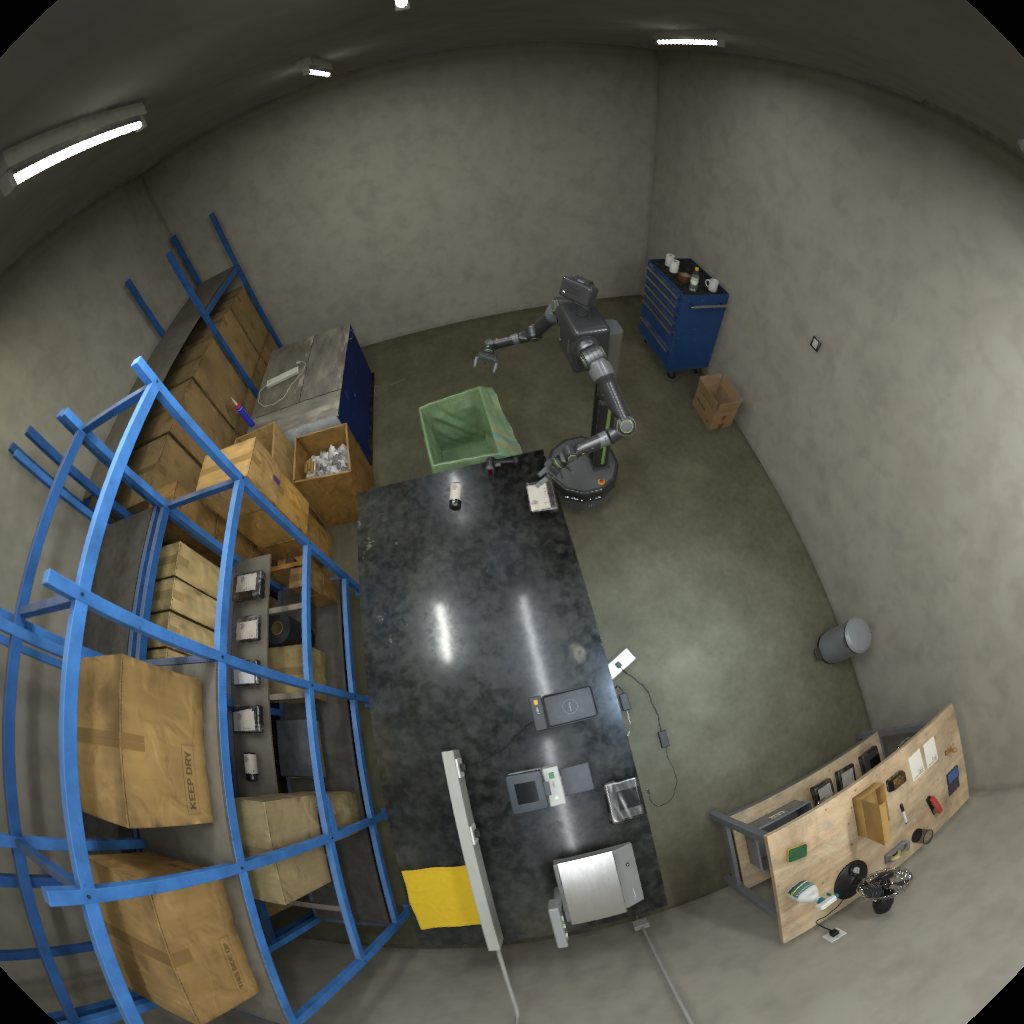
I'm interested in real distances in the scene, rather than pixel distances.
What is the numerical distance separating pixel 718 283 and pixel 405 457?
3.035 meters

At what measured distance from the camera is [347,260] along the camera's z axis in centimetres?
337.5

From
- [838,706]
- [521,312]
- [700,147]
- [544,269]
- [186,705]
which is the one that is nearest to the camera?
[186,705]

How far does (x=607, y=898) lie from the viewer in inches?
43.23

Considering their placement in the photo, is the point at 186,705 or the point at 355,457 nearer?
the point at 186,705

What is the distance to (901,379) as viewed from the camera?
4.707ft

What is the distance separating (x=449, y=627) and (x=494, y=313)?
376.3 cm

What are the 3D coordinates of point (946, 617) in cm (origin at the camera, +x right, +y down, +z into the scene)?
(239.5, 58.1, 130.7)

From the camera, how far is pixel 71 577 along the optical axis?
1422 millimetres

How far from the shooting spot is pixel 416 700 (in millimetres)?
1698

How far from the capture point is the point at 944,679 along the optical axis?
4.187 feet

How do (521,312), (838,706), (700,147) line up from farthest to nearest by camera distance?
(521,312) > (700,147) > (838,706)

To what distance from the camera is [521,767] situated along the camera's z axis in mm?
1517

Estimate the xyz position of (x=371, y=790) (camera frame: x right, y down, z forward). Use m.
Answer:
(-0.898, 1.780, 2.116)

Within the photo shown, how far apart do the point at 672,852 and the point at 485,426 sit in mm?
3215

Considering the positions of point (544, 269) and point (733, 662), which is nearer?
point (733, 662)

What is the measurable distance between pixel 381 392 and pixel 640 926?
4782 mm

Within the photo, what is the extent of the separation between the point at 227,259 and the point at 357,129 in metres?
1.806

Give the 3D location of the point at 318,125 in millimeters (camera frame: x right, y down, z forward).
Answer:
(-1640, -3275, 2116)

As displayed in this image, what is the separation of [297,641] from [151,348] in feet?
9.157

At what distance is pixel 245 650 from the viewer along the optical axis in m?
1.829

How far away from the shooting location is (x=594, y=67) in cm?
203.8

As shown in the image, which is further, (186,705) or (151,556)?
(151,556)
